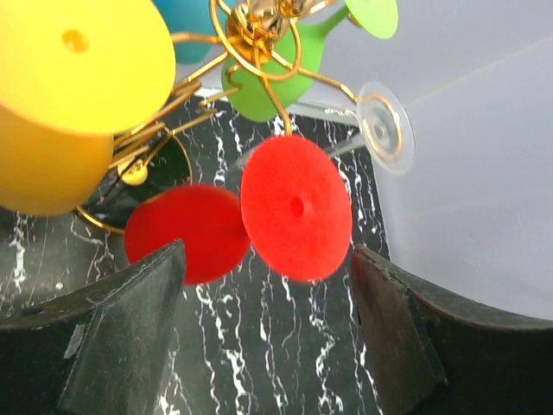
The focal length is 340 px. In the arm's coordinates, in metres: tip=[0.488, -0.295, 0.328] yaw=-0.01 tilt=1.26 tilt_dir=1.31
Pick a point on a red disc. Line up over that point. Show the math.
Red disc: pixel (295, 198)
Spot straight below the gripper: (263, 253)
Offset right in the image ≈ 0.019 m
Offset up in the image ≈ 0.030 m
Image right, in the arm's axes = (cos(yaw), sin(yaw)) = (cos(-0.01), sin(-0.01)) = (1.000, -0.010)
Image up, in the arm's axes = (-sin(yaw), cos(yaw)) = (0.010, 1.000)
Move = offset right × image right + offset up × image up = 0.019 × (1.000, -0.010) + 0.030 × (0.010, 1.000) = (0.019, 0.030) m
Target = tip + move = (0.488, -0.295) + (0.019, 0.030) = (0.507, -0.265) m
Length of the move = √(0.019² + 0.030²) = 0.036 m
Already lined up (within 0.02 m)? 0.036 ≥ 0.02, so no
